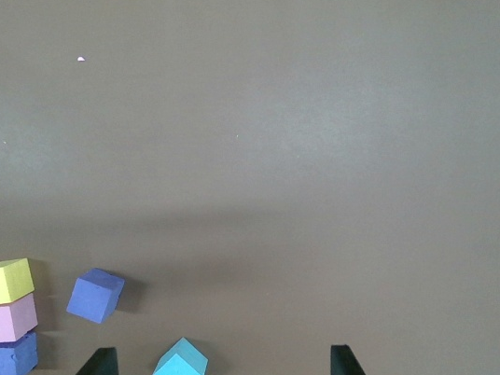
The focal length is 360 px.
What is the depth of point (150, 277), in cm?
61.6
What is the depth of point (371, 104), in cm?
56.1
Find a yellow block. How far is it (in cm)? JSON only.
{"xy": [2, 281], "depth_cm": 56.2}
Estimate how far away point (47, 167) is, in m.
0.59
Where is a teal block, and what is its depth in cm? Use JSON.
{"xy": [180, 368], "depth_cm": 57.7}
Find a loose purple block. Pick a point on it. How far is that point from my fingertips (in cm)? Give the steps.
Where the fingertips would meet: pixel (225, 350), depth ~ 16.4 cm
Loose purple block: pixel (94, 297), depth ~ 56.1 cm
Ahead = object depth - fingertip depth = 56.1 - 16.4 = 39.7 cm
Right of the fingertips ~ -23.0 cm
Down from the fingertips ~ 6.2 cm
Total distance = sqrt(ahead**2 + right**2 + down**2) = sqrt(39.7**2 + (-23.0)**2 + 6.2**2) = 46.3 cm
